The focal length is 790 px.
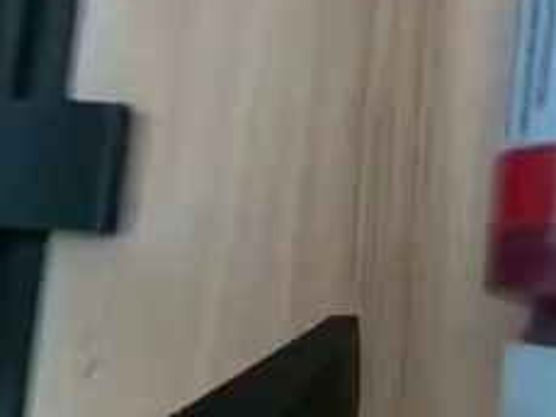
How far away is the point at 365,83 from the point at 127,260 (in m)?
0.057

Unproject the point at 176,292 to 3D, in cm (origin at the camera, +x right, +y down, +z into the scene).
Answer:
(-1.8, 1.6, 15.5)

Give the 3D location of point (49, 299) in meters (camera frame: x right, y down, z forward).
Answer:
(-0.043, 0.018, 0.169)

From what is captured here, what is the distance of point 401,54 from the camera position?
14.0 cm

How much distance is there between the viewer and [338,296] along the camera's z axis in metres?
0.138

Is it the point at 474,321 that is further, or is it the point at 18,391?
the point at 18,391

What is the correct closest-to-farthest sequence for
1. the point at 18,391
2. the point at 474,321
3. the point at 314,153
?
the point at 474,321 → the point at 314,153 → the point at 18,391

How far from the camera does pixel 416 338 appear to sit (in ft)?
0.427

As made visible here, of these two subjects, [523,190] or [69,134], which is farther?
[69,134]

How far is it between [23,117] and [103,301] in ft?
0.129

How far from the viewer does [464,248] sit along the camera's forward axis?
5.05 inches

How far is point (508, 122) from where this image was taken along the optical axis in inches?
3.98

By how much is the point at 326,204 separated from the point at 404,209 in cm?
1.5

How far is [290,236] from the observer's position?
0.145 metres

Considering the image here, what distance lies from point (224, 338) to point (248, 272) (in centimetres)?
1.3

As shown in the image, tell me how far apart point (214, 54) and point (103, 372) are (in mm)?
64

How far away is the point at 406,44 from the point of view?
14.0 cm

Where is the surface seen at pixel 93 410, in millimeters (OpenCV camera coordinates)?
(-33, 38, 160)

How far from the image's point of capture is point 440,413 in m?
0.126

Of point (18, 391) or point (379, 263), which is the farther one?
point (18, 391)

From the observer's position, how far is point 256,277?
5.80 inches

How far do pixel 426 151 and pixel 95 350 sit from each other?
0.075 m

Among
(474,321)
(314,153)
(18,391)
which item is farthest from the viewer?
(18,391)
